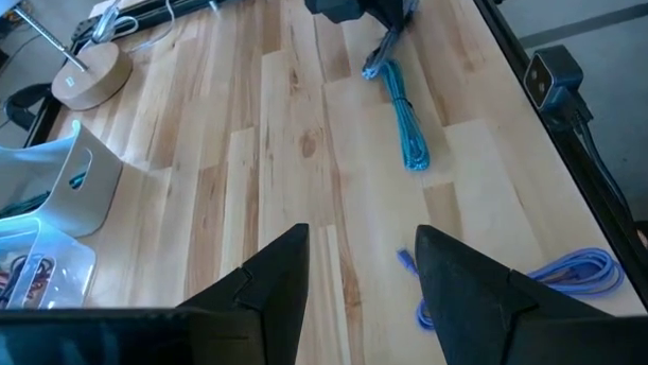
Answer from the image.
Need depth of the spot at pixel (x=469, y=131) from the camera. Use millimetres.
371
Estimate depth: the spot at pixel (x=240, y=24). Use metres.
0.615
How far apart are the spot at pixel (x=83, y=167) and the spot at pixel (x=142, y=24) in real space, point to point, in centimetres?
40.4
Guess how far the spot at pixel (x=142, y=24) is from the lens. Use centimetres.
70.1
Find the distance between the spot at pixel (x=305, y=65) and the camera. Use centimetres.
50.5
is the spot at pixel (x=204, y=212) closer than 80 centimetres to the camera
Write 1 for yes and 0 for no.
1
